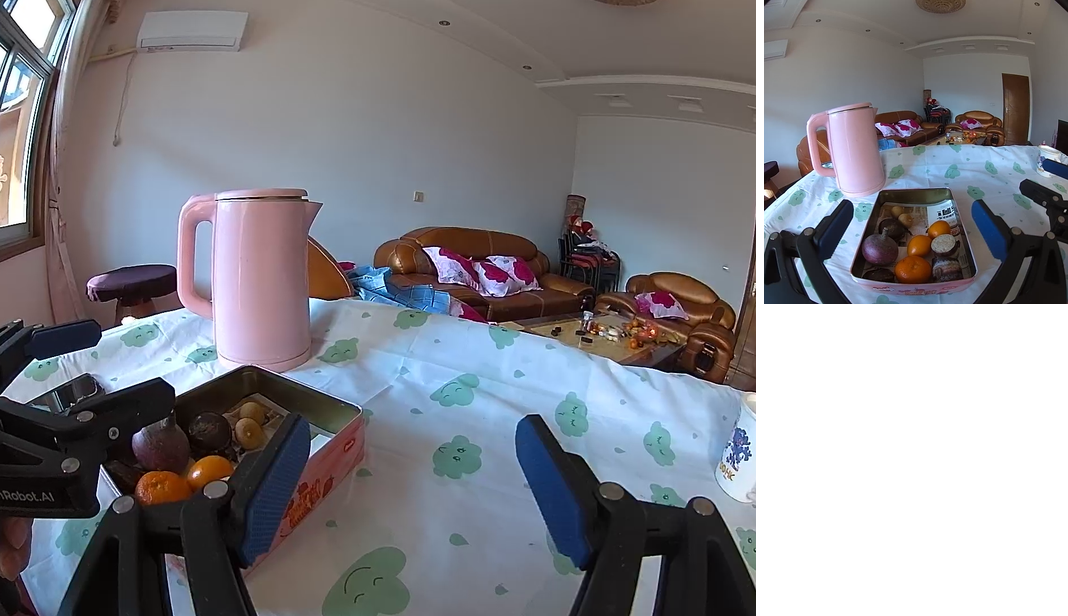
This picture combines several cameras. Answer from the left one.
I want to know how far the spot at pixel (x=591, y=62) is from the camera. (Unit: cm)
240.5 cm
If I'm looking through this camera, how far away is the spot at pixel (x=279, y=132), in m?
2.277 m
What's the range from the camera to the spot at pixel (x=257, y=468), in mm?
86 mm
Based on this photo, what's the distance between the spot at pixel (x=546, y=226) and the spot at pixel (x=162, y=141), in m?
4.169 m
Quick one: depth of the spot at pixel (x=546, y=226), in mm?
3940 mm
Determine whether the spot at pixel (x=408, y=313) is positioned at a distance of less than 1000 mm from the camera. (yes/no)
Yes
